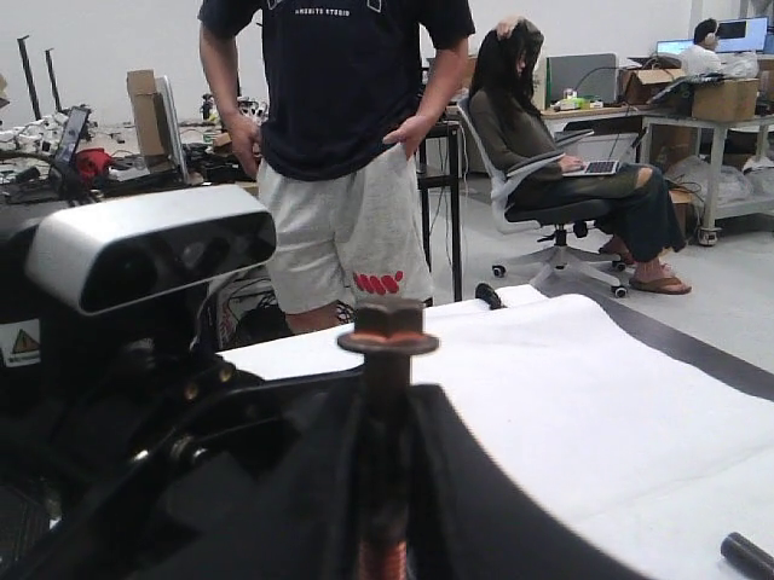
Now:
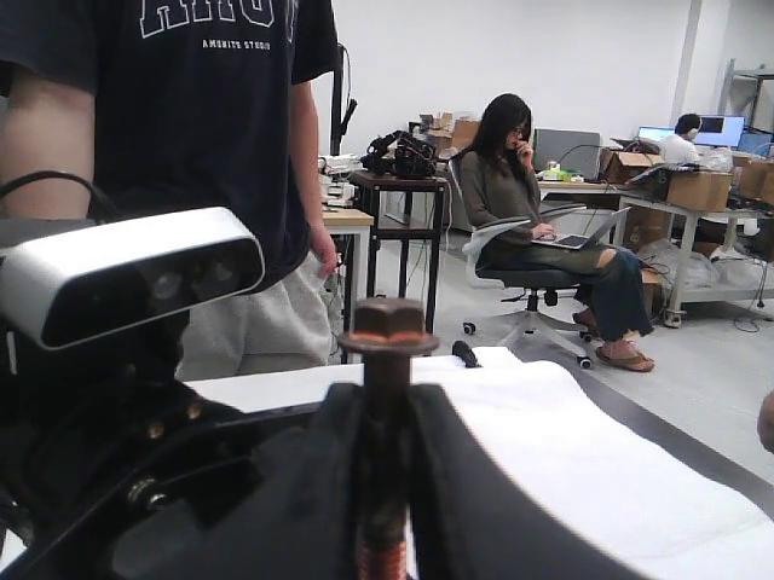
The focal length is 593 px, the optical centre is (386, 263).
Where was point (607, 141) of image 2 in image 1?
[624, 61]
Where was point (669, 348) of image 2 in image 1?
[705, 267]
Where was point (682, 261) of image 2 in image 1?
[713, 177]
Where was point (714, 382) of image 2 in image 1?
[754, 296]
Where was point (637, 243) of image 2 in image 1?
[665, 163]
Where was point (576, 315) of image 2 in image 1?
[602, 247]
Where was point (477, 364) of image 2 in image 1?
[501, 305]
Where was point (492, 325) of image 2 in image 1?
[522, 265]
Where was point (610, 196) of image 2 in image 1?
[632, 118]
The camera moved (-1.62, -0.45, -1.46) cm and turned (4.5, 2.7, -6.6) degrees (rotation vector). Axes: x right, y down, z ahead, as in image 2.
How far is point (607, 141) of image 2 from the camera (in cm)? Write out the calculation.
Match in image 1: (624, 61)
Lens distortion: small
Without the rotation = (624, 61) rotated by (-4.5, -2.7, 6.6) degrees = (606, 140)
Disparity in x = 606 - 607 = -1 px, too small to triangulate
Depth ~ 384.3 cm
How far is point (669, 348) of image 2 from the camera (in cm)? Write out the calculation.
Match in image 1: (705, 267)
Lens distortion: small
Without the rotation = (705, 267) rotated by (-4.5, -2.7, 6.6) degrees = (666, 347)
Disparity in x = 666 - 669 = -3 px, too small to triangulate
Depth ~ 303.5 cm
